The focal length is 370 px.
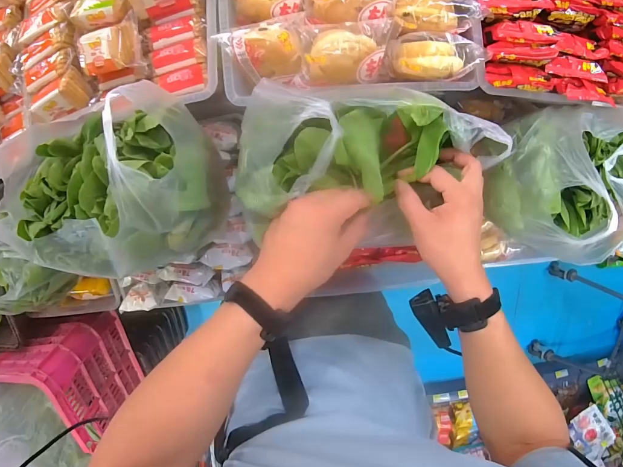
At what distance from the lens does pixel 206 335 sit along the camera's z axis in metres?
0.338

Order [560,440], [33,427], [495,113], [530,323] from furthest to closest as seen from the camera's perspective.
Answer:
[530,323]
[33,427]
[495,113]
[560,440]

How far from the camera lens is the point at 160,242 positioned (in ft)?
1.319

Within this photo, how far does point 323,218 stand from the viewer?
14.38 inches

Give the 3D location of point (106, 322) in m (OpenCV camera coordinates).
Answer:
(-0.485, 0.194, 0.756)

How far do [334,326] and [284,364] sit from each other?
13.9 centimetres

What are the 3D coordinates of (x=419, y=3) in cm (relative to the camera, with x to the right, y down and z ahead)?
(10.7, -25.1, 33.2)

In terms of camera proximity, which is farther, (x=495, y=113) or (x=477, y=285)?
(x=495, y=113)

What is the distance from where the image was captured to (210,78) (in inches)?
15.47

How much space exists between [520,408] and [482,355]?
80 mm

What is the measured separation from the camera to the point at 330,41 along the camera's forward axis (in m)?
0.347

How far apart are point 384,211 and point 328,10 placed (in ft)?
0.800

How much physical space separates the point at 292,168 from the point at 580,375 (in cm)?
205.1

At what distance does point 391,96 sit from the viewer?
35.6 cm

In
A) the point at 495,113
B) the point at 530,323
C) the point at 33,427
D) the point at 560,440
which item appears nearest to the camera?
the point at 560,440

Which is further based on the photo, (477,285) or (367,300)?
(367,300)

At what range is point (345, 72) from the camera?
38.9 cm

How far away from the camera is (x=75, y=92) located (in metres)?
0.373

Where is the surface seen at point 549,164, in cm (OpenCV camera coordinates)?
(26.7, -8.6, 35.6)

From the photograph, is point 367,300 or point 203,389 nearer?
point 203,389

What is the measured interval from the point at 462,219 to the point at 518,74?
18.8 centimetres

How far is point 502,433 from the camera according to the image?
33.7 centimetres

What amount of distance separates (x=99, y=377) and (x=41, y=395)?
16.5 centimetres
